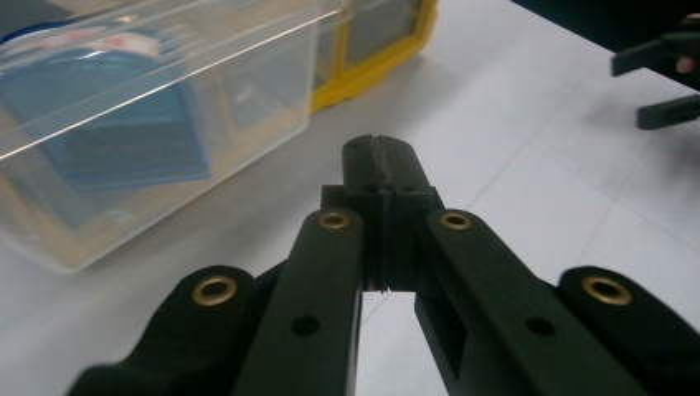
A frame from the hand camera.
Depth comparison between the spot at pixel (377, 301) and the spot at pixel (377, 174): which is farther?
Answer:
spot at pixel (377, 301)
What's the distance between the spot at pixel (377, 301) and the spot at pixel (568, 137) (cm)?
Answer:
27.3
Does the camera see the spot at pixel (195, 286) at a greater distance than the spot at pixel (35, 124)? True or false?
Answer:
false
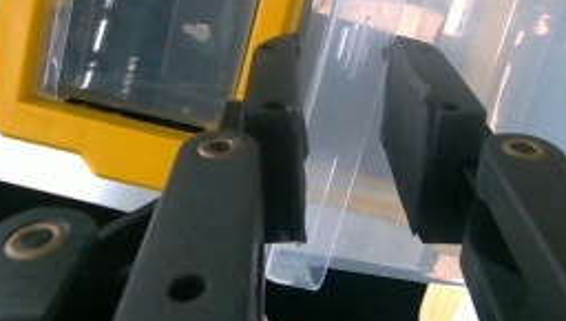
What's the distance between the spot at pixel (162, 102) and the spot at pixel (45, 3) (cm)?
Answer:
5.9
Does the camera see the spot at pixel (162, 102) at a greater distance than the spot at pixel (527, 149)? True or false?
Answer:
true
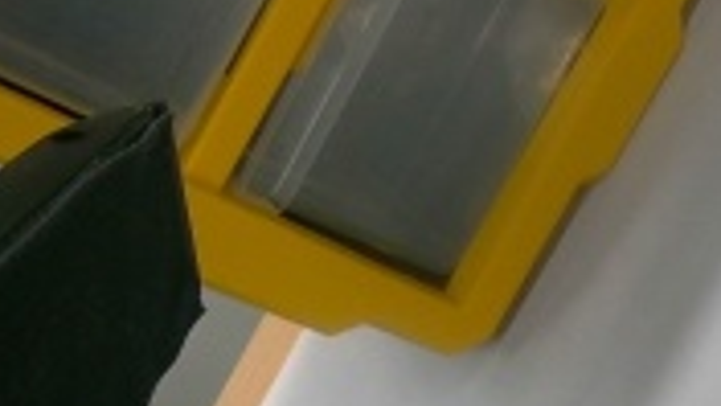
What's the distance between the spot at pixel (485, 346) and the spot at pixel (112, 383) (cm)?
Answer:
22.6
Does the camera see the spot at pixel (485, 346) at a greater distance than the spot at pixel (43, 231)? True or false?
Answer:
true
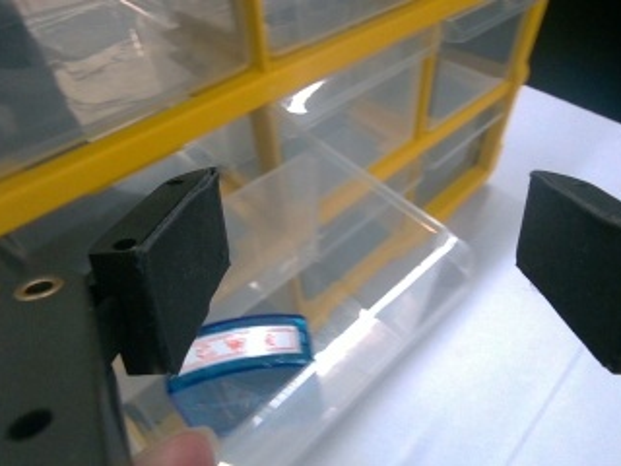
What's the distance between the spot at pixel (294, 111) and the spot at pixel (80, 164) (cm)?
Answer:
8.9
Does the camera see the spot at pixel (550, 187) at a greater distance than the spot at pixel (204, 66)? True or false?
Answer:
false
